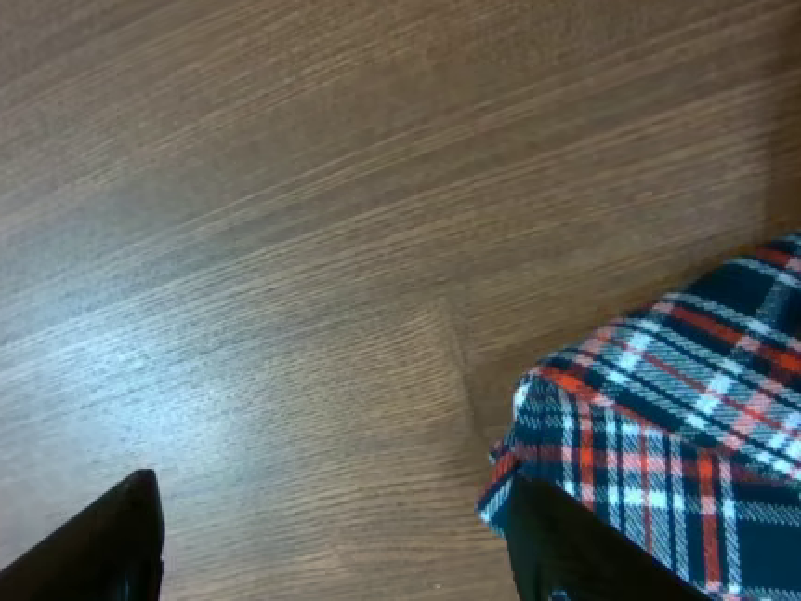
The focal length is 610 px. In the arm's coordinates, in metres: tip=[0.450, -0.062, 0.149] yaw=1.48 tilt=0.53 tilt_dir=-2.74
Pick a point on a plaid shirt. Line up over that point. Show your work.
Plaid shirt: pixel (744, 393)
Spot straight below the gripper: (454, 377)
Gap right in the image ≈ 0.095 m
Gap up in the image ≈ 0.003 m
Image right, in the arm's axes = (cos(yaw), sin(yaw)) = (cos(1.48), sin(1.48)) = (0.091, 0.996)
Image up, in the arm's axes = (-sin(yaw), cos(yaw)) = (-0.996, 0.091)
Move = gap right × image right + gap up × image up = 0.095 × (0.091, 0.996) + 0.003 × (-0.996, 0.091) = (0.006, 0.095) m
New position = tip + move = (0.450, -0.062) + (0.006, 0.095) = (0.456, 0.033) m
Distance to move = √(0.006² + 0.095²) = 0.095 m
Lined up before moving (within 0.02 m)? 0.095 ≥ 0.02, so no
